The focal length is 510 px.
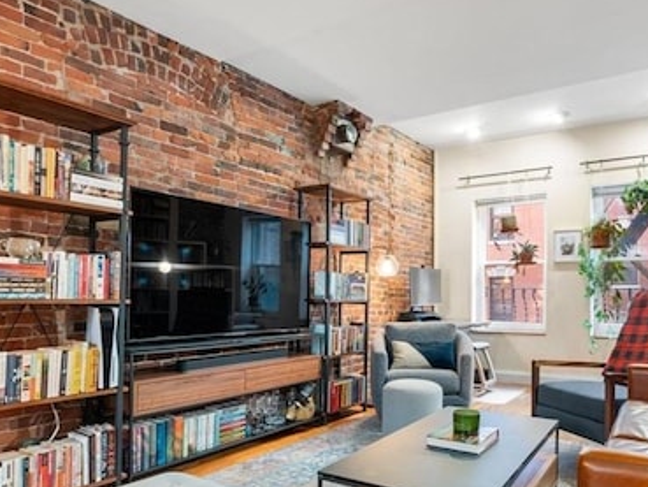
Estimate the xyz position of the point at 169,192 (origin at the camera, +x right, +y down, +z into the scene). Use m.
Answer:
(-0.94, -0.31, 3.37)

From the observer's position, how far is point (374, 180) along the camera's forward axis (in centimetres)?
517

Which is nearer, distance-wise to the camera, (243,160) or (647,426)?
(647,426)

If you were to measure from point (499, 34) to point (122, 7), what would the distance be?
7.23ft

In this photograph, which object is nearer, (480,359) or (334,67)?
(334,67)

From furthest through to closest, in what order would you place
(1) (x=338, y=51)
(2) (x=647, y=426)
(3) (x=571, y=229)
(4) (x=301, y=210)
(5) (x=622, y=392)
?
(3) (x=571, y=229) > (4) (x=301, y=210) > (1) (x=338, y=51) > (5) (x=622, y=392) > (2) (x=647, y=426)

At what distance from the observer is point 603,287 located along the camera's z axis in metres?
4.82

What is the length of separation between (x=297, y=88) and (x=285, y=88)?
0.32 feet

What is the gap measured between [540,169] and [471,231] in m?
1.04

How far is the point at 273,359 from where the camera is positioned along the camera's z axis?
141 inches

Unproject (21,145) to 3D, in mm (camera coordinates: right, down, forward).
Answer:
(-1303, -420, 2471)

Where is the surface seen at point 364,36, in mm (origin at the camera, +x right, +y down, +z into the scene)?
(273, -1284, 3247)

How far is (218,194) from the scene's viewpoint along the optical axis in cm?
370

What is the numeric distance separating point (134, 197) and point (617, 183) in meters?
4.54

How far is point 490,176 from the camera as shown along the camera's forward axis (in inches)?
228

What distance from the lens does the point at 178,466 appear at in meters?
3.03

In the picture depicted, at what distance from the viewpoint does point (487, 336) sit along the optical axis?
568 cm

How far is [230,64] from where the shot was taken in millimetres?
3801

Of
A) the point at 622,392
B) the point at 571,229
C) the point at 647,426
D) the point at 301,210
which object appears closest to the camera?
the point at 647,426

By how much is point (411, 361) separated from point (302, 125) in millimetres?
2153

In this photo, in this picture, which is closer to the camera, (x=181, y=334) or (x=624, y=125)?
(x=181, y=334)

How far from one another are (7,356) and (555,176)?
506cm

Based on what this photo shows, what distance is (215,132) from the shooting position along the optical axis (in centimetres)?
370
